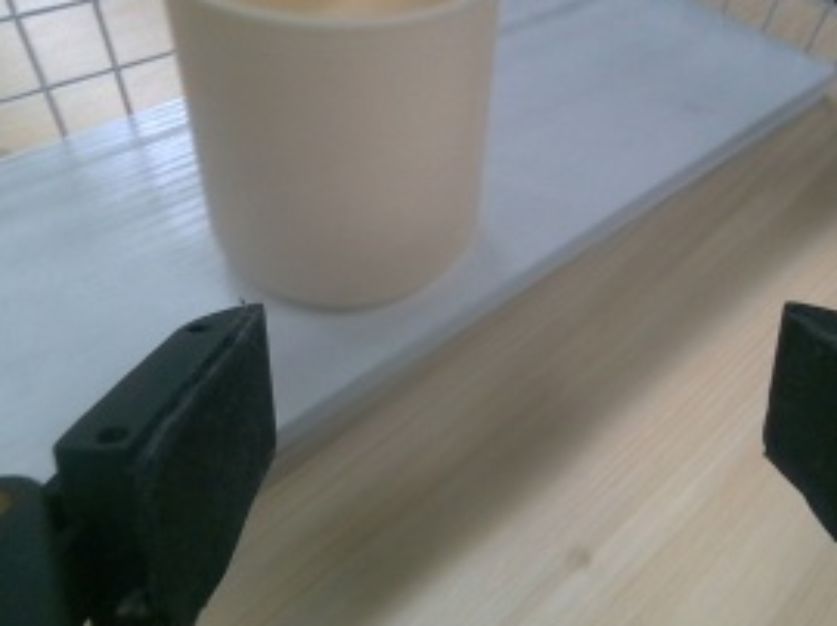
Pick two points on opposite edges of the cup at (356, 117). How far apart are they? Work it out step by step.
True size ≈ 7.6 cm
Endpoints: (190, 117), (485, 117)
Size in the image = 485 − 190 = 295 px
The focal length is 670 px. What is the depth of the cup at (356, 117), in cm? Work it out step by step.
Distance from the camera = focal length × true size / size in the image = 670 × 7.6 / 295 = 17.3 cm
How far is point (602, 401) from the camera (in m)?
0.205
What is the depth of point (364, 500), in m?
0.178
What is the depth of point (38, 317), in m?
0.191
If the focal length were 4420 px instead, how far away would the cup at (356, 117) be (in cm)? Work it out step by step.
Distance from the camera = focal length × true size / size in the image = 4420 × 7.6 / 295 = 113.9 cm
